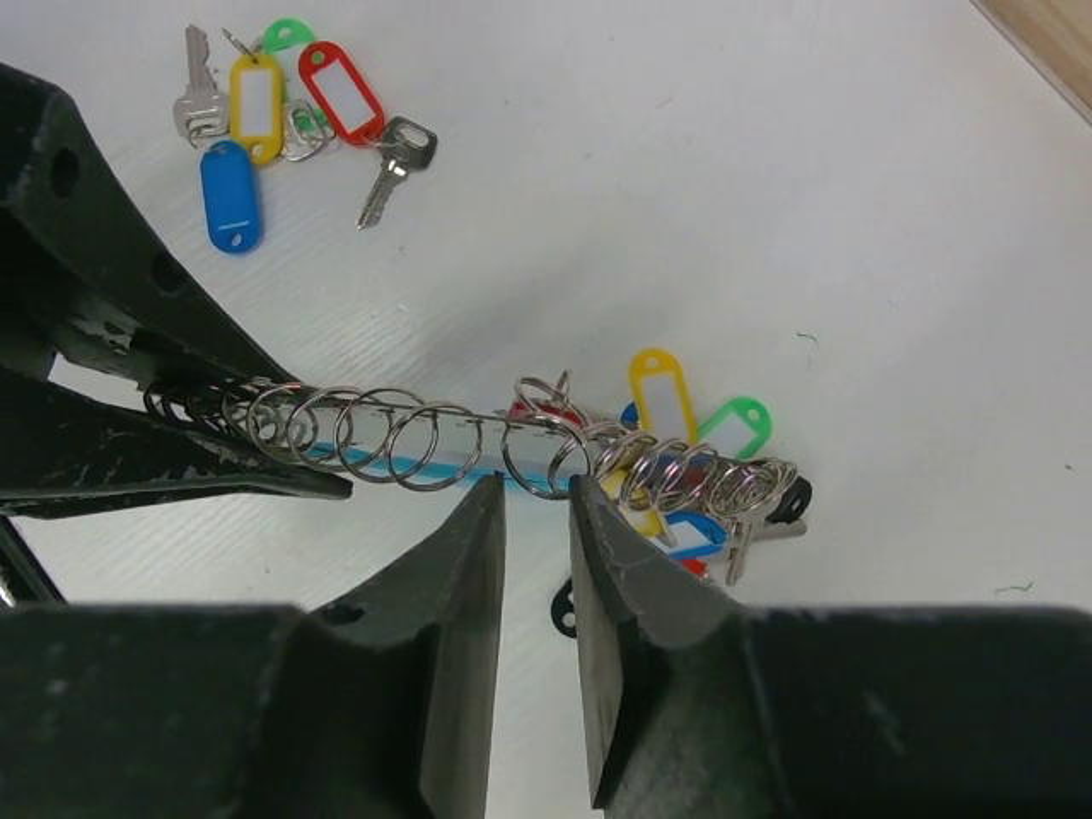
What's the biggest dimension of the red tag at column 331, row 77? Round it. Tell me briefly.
Roughly 0.05 m.
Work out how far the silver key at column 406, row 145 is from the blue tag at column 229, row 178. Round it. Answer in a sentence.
The distance is about 0.08 m.
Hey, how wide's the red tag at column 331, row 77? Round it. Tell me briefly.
Close to 0.02 m.
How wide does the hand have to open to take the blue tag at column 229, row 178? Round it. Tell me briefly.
Something like 0.02 m.
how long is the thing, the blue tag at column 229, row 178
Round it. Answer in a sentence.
That's around 0.05 m.
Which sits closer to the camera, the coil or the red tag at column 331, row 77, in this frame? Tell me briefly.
The coil, I think.
